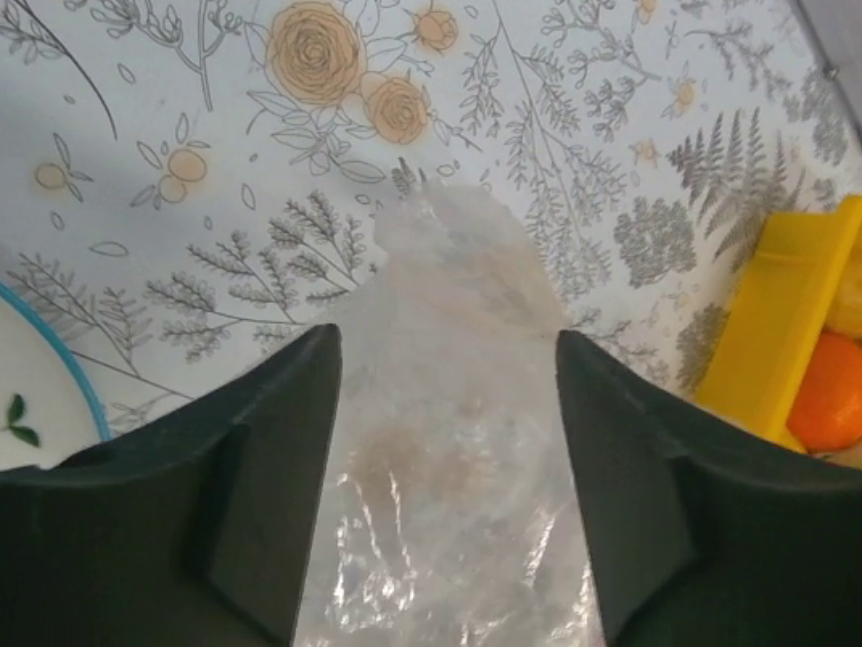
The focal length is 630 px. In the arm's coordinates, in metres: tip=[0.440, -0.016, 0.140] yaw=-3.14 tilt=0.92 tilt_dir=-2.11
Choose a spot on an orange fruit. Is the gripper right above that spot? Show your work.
Orange fruit: pixel (841, 396)
Where the gripper would land: (275, 279)
Gap right in the picture ~ 0.317 m
Gap up in the picture ~ -0.086 m
Picture right, in the arm's axes = (cos(yaw), sin(yaw)) = (cos(-3.14), sin(-3.14)) = (-1.000, -0.002)
Picture up, in the arm's axes = (-sin(yaw), cos(yaw)) = (0.002, -1.000)
Move = gap right * picture right + gap up * picture up = 0.317 * (-1.000, -0.002) + (-0.086) * (0.002, -1.000) = (-0.317, 0.085) m
Target = tip + move = (0.440, -0.016) + (-0.317, 0.085) = (0.123, 0.069) m
Length of the move = sqrt((-0.317)**2 + 0.085**2) = 0.328 m
Lined up (within 0.02 m)? 0.328 >= 0.02, so no
